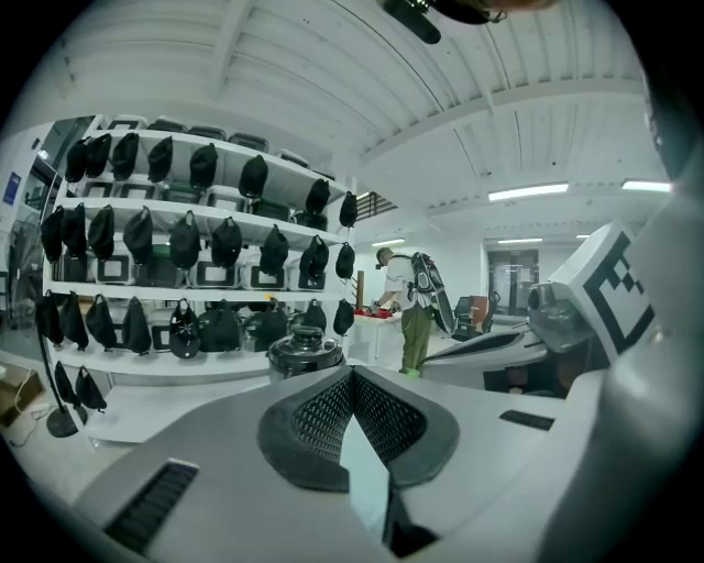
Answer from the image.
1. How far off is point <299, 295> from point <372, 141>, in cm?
About 208.6 centimetres, straight-line.
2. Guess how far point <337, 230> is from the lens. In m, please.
Its depth is about 1.404 metres.
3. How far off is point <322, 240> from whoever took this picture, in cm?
112.9 centimetres, roughly.
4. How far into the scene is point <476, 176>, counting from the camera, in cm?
About 190.7 centimetres.
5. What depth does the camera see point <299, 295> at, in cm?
Estimated at 100.2 centimetres.
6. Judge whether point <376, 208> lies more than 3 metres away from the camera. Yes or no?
yes
